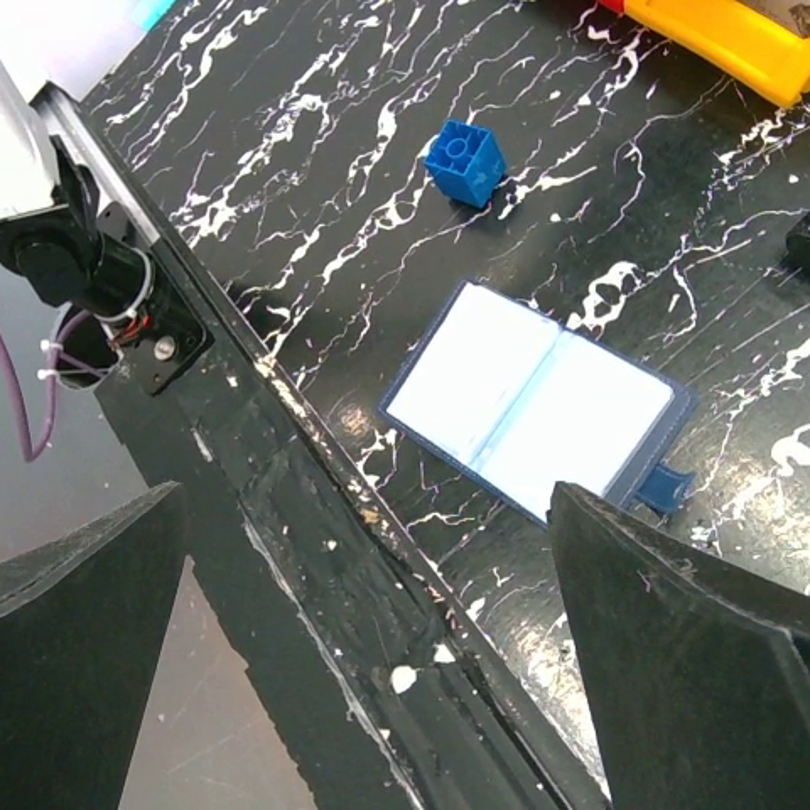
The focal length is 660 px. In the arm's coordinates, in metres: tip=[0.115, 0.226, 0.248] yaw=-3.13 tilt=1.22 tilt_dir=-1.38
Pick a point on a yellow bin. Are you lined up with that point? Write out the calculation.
Yellow bin: at (780, 63)
Going straight down, the gripper lands at: (566, 574)
Error right in the image ≈ 0.138 m
Error up in the image ≈ 0.244 m
Image right, in the arm's axes = (cos(yaw), sin(yaw)) = (cos(-3.13), sin(-3.13)) = (-1.000, -0.012)
Image up, in the arm's axes = (-sin(yaw), cos(yaw)) = (0.012, -1.000)
Move = error right * image right + error up * image up = 0.138 * (-1.000, -0.012) + 0.244 * (0.012, -1.000) = (-0.135, -0.246) m
Target = tip + move = (0.115, 0.226) + (-0.135, -0.246) = (-0.020, -0.020) m
Distance to move = sqrt((-0.135)^2 + (-0.246)^2) = 0.281 m
Lined up (within 0.02 m)? 0.281 >= 0.02, so no
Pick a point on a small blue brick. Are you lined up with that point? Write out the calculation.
Small blue brick: at (464, 161)
Going straight down, the gripper lands at: (566, 574)
Error right in the image ≈ -0.030 m
Error up in the image ≈ 0.243 m
Image right, in the arm's axes = (cos(yaw), sin(yaw)) = (cos(-3.13), sin(-3.13)) = (-1.000, -0.012)
Image up, in the arm's axes = (-sin(yaw), cos(yaw)) = (0.012, -1.000)
Move = error right * image right + error up * image up = -0.030 * (-1.000, -0.012) + 0.243 * (0.012, -1.000) = (0.033, -0.243) m
Target = tip + move = (0.115, 0.226) + (0.033, -0.243) = (0.148, -0.017) m
Distance to move = sqrt(0.033^2 + (-0.243)^2) = 0.245 m
Lined up (within 0.02 m)? 0.245 >= 0.02, so no
